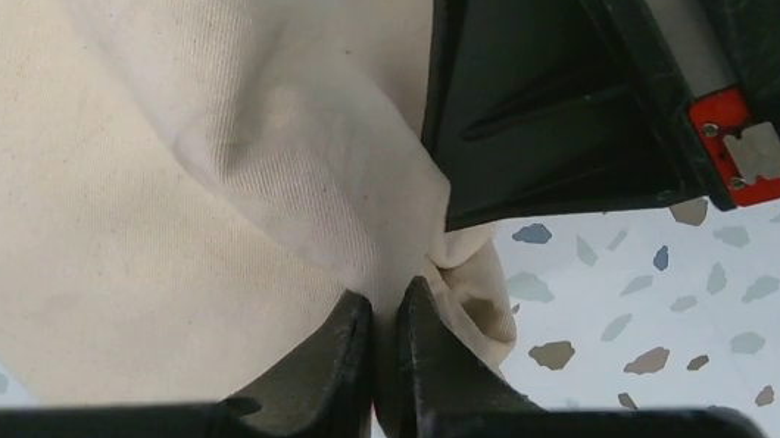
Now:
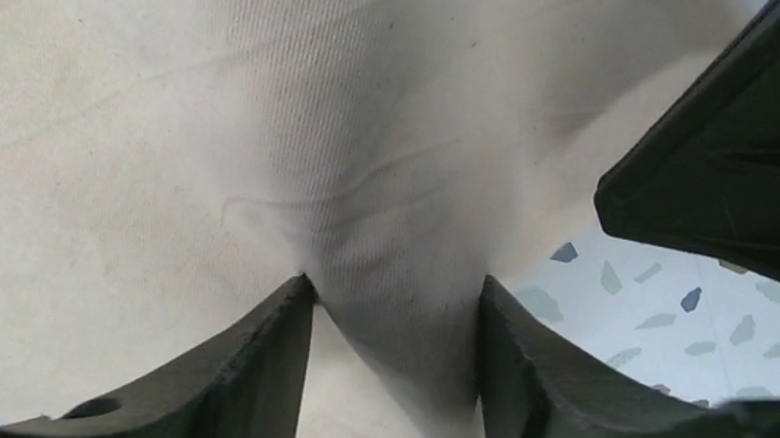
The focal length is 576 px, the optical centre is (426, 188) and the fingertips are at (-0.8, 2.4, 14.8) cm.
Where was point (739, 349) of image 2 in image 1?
[718, 297]
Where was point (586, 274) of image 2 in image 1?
[563, 251]
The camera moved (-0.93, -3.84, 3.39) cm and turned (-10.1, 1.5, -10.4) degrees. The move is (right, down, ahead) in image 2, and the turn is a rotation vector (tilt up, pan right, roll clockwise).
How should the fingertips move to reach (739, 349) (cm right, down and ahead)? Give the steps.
In image 1: (718, 297)
Lens distortion: small
Without the rotation = (718, 297) rotated by (10.1, -1.5, 10.4) degrees = (678, 241)
Parallax in y = 241 − 349 = -108 px
Pixels from centre = 241 − 188 = 53 px
Depth = (focal length × move down − pixels from centre × move ahead) / parallax = (576 × (-3.84) − 53 × 3.39) / (-108) = (-2211.84 − 179.67) / (-108) = -2391.51 / (-108) = 22.1 cm
Right of the camera ≈ 12.2 cm
Down from the camera ≈ 6.2 cm
Offset = (right, down, depth) − fingertips = (12.2, 6.2, 22.1) − (-0.8, 2.4, 14.8) = (13.0, 3.8, 7.3) cm
Between the fingers? no
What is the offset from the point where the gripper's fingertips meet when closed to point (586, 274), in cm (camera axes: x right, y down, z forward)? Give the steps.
In image 1: (563, 251)
Lens distortion: small
Without the rotation = (563, 251) rotated by (10.1, -1.5, 10.4) degrees = (542, 172)
Parallax in y = 172 − 274 = -102 px
Pixels from centre = 172 − 188 = -16 px
Depth = (focal length × move down − pixels from centre × move ahead) / parallax = (576 × (-3.84) − (-16) × 3.39) / (-102) = (-2211.84 − (-54.24)) / (-102) = -2157.6 / (-102) = 21.2 cm
Right of the camera = (x − centre x) × depth / focal length = (586 − 426) × 21.2 / 576 = 5.9 cm
Down from the camera = (y − centre y) × depth / focal length = (274 − 188) × 21.2 / 576 = 3.2 cm
Offset = (right, down, depth) − fingertips = (5.9, 3.2, 21.2) − (-0.8, 2.4, 14.8) = (6.7, 0.8, 6.4) cm
Between the fingers? no
